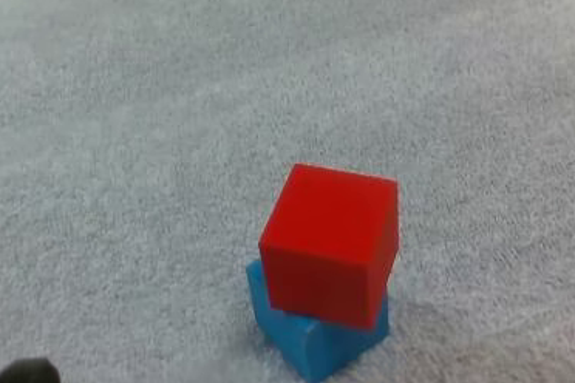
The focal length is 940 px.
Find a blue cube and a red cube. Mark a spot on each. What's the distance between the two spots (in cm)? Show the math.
Blue cube: at (317, 348), depth ≈ 25.7 cm
Red cube: at (328, 246), depth ≈ 22.4 cm
Gap across the image ≈ 3.0 cm
Depth gap = 25.7 - 22.4 = 3.3 cm
Distance = sqrt(gap across the image^2 + depth gap^2) = sqrt(3.0^2 + 3.3^2) = 4.5 cm
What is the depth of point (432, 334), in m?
0.28
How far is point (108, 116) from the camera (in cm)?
37.1
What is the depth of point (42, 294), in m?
0.30
